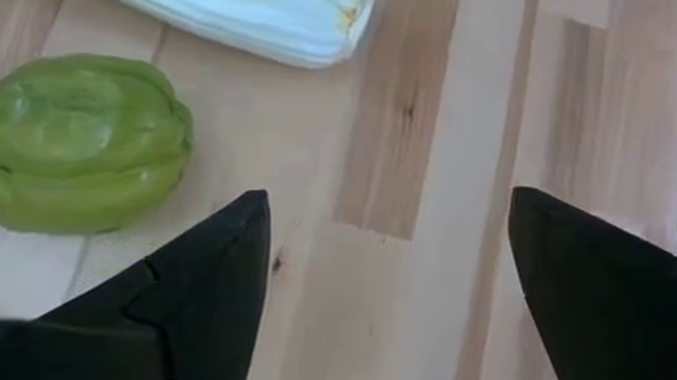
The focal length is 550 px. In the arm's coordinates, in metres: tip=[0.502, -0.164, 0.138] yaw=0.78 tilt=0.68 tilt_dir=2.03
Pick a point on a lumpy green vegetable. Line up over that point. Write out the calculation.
Lumpy green vegetable: at (29, 143)
Spot straight below the gripper: (284, 251)
Error right in the picture ≈ -0.090 m
Error up in the picture ≈ 0.029 m
Picture right, in the arm's axes = (cos(yaw), sin(yaw)) = (cos(0.78), sin(0.78)) = (0.711, 0.703)
Picture up, in the arm's axes = (-sin(yaw), cos(yaw)) = (-0.703, 0.711)
Move = error right × picture right + error up × picture up = -0.090 × (0.711, 0.703) + 0.029 × (-0.703, 0.711) = (-0.084, -0.043) m
Goal = tip + move = (0.502, -0.164) + (-0.084, -0.043) = (0.418, -0.207) m
Distance to move = √((-0.084)² + (-0.043)²) = 0.094 m
Lined up before moving (within 0.02 m)? 0.094 ≥ 0.02, so no
